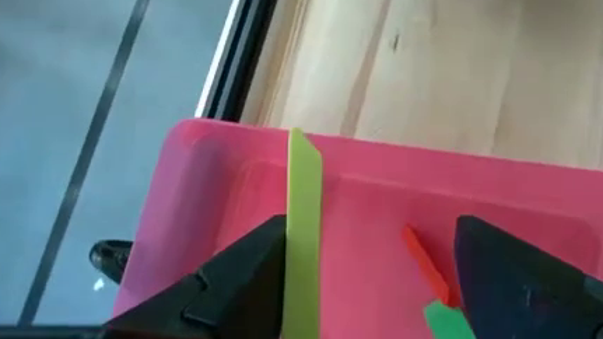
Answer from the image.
the yellowish eraser @ (304, 252) to the spot at pixel (440, 213) dist:
184mm
which farther the yellowish eraser @ (304, 252) or the spot at pixel (248, 290):
The yellowish eraser @ (304, 252)
depth to the spot at pixel (91, 55):
1948mm
